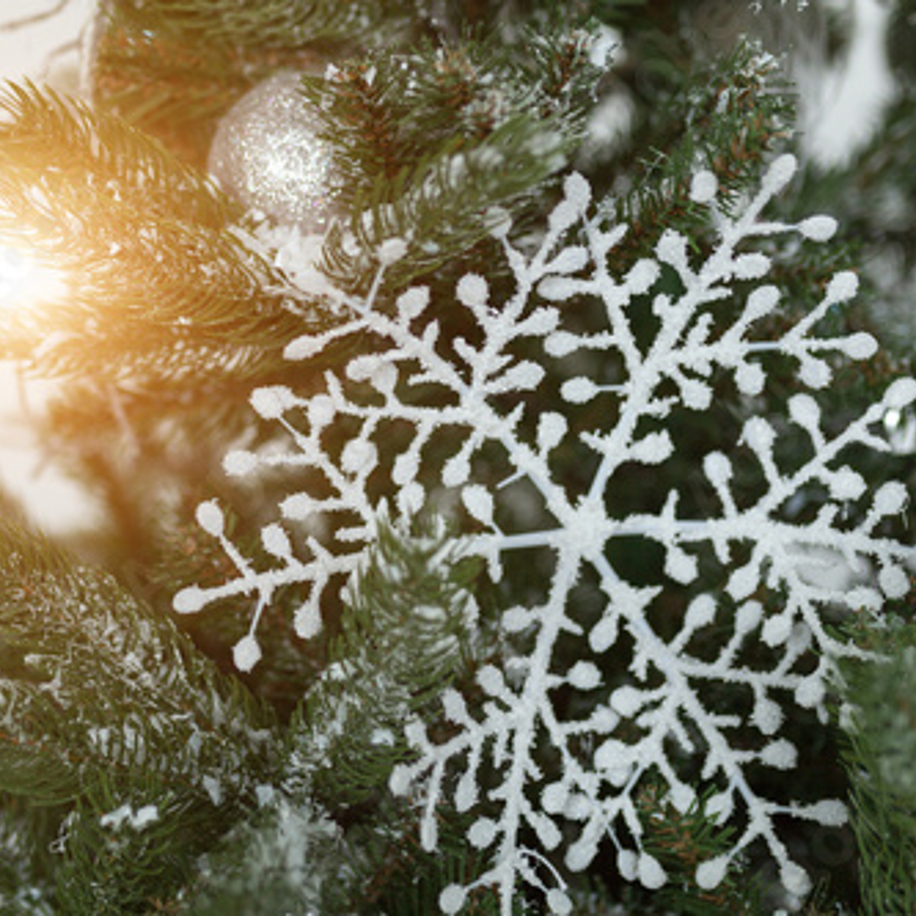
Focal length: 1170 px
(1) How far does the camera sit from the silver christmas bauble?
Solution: About 0.390 meters.
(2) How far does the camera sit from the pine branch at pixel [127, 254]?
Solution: About 0.353 meters.
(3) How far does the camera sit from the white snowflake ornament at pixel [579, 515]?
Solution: About 0.366 meters.
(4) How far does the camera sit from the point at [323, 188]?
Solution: About 0.391 meters.
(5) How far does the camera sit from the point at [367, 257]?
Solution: About 0.357 meters.
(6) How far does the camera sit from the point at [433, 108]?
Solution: About 0.361 meters.
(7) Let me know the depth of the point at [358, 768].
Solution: Estimated at 0.346 meters.
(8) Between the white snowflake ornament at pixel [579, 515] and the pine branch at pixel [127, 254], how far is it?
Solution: Close to 0.161 meters.
